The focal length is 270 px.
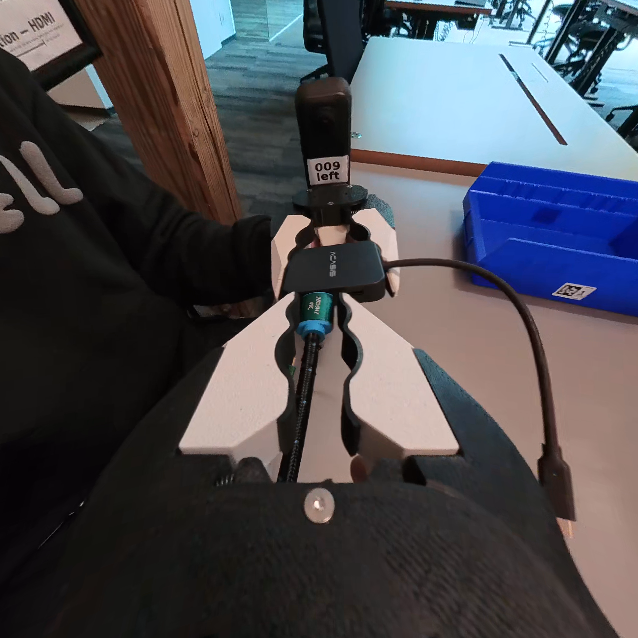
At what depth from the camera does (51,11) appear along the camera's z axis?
1.359ft

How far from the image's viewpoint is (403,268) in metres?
0.456

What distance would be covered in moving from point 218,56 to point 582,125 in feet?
15.009

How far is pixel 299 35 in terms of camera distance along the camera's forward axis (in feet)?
13.860

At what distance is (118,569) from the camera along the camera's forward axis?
4.2cm

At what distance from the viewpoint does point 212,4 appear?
11.224 ft

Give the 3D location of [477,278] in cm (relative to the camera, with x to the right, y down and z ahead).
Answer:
(25.0, -6.3, 42.2)

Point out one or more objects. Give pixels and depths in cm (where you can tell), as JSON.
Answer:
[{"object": "blue bin", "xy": [552, 235], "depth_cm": 51.2}, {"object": "loose connector", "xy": [557, 490], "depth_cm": 14.1}, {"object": "braided black HDMI cable", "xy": [300, 407]}, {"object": "grey table", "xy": [449, 362]}, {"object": "wooden post", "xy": [165, 103], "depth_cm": 59.4}]

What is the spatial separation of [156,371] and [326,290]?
290 mm

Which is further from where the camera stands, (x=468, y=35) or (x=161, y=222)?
(x=468, y=35)

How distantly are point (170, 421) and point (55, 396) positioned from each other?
26.9 centimetres

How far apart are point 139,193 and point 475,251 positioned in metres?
0.487

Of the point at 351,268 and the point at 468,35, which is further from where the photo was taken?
the point at 468,35

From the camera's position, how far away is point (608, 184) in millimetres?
444

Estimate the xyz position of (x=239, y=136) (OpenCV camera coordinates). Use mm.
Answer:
(-691, -1592, 2334)

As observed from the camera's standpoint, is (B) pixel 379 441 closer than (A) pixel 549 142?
Yes

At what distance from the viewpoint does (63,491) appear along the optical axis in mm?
268

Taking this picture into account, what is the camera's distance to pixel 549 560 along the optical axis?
0.046 m
